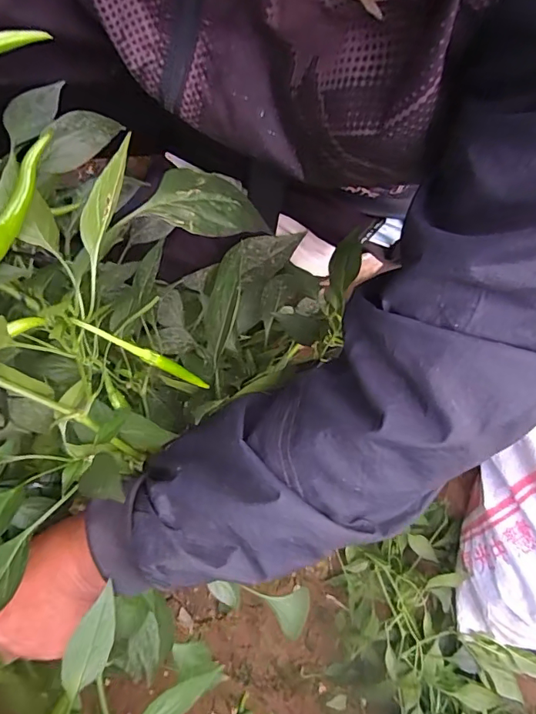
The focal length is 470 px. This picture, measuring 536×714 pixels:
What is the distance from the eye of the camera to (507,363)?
20.4 cm

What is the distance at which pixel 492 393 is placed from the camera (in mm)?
206

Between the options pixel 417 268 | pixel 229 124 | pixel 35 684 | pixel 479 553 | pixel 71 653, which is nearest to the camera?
pixel 417 268

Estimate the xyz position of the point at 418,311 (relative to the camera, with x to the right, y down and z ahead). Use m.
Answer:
(0.071, -0.022, 0.223)

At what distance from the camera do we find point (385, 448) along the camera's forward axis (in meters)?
0.222

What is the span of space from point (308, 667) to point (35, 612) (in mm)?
576

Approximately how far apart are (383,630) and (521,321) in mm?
689

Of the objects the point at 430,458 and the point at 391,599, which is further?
the point at 391,599

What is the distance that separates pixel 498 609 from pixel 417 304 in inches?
22.29

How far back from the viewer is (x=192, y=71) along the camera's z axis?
304mm

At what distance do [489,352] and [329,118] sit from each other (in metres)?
0.147

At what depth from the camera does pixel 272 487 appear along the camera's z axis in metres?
0.257

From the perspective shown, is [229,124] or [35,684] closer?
[229,124]

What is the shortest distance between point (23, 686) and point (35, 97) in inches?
17.39

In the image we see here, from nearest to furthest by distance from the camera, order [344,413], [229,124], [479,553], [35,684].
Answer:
1. [344,413]
2. [229,124]
3. [35,684]
4. [479,553]

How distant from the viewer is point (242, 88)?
0.301 metres

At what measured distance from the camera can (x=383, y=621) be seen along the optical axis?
2.357 ft

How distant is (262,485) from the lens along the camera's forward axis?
26.0 centimetres

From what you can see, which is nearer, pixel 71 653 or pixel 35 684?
pixel 71 653

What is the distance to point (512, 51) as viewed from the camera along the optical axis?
0.166 metres

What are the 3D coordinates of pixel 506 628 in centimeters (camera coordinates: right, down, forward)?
(31.2, 35.7, 61.8)

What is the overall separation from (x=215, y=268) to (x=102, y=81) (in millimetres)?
229

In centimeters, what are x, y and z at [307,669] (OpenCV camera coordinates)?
(6.3, 49.9, 75.2)
